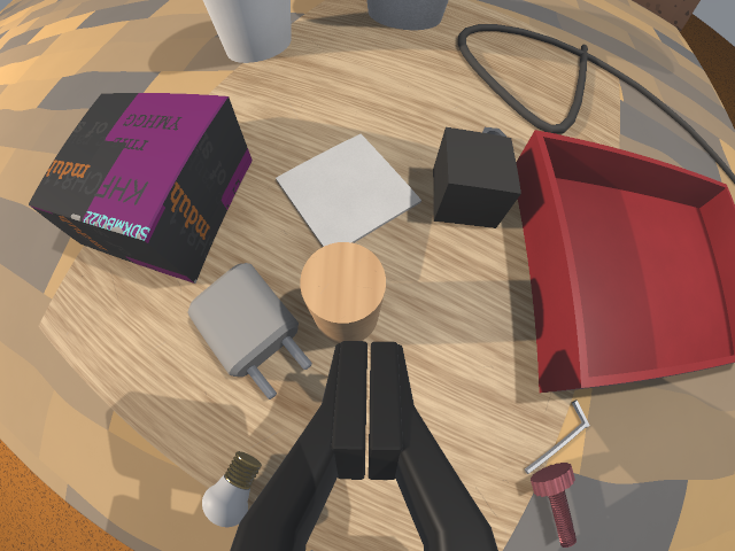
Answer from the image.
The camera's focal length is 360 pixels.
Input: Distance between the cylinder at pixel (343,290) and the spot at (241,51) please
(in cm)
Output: ~20.3cm.
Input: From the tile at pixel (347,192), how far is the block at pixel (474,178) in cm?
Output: ~6.4cm.
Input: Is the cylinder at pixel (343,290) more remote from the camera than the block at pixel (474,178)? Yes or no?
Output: No.
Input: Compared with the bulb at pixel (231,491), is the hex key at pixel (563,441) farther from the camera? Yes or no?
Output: Yes.
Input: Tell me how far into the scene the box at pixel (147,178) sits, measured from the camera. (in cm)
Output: ~12.0cm.
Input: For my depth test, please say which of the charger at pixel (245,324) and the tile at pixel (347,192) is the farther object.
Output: The tile.
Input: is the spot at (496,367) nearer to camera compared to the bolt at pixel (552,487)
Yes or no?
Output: No.
